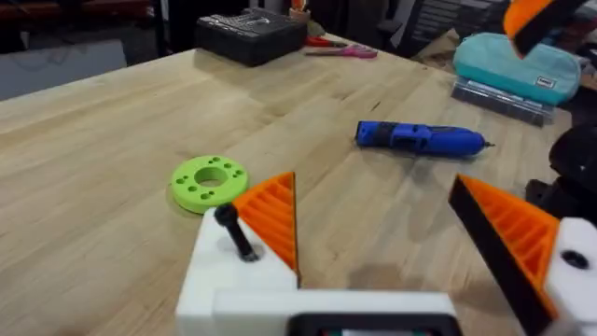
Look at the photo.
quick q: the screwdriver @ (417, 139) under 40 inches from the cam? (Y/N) Y
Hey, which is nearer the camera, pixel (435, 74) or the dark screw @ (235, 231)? Should be the dark screw @ (235, 231).
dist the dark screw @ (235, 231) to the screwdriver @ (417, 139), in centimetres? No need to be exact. 45 centimetres
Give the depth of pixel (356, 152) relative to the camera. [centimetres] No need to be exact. Its depth is about 52 centimetres.
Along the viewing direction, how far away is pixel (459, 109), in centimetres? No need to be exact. Roughly 70 centimetres.
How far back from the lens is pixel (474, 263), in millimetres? The camera is 377 millimetres from pixel (474, 263).
